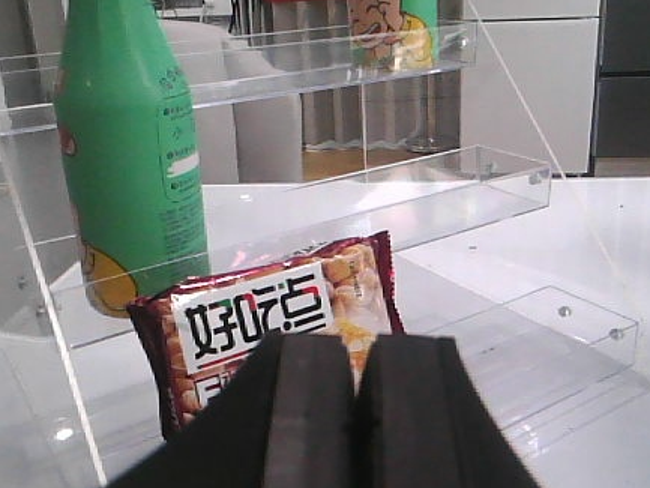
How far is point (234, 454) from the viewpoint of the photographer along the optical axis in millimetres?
83

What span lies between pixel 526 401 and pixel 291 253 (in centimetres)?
18.8

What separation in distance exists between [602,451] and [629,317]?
0.568 ft

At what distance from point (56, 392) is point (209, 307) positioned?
0.22 meters

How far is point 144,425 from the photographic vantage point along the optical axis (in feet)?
1.55

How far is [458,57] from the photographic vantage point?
537mm

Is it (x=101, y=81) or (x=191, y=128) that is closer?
(x=101, y=81)

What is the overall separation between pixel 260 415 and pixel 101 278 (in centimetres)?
30.4

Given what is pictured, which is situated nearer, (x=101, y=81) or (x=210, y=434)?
(x=210, y=434)

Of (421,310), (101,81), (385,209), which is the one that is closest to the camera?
(101,81)

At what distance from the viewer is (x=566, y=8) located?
9.870 feet

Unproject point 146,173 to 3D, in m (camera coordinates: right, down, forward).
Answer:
(-0.086, -0.034, 0.360)

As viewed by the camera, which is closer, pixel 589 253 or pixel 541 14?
pixel 589 253

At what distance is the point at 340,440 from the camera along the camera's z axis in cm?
8.9

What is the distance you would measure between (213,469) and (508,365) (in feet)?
1.49

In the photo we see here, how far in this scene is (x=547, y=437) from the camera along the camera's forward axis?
43.3 centimetres

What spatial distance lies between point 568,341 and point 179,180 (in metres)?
0.32

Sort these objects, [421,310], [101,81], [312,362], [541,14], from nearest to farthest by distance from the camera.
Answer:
[312,362] < [101,81] < [421,310] < [541,14]

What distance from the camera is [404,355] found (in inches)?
4.20

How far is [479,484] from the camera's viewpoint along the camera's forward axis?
79 millimetres

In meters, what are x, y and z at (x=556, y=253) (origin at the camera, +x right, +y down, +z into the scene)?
(0.219, 0.009, 0.689)

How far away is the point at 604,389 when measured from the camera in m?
0.47

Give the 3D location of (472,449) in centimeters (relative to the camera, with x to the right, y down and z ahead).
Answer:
(1.7, 2.4, 8.5)
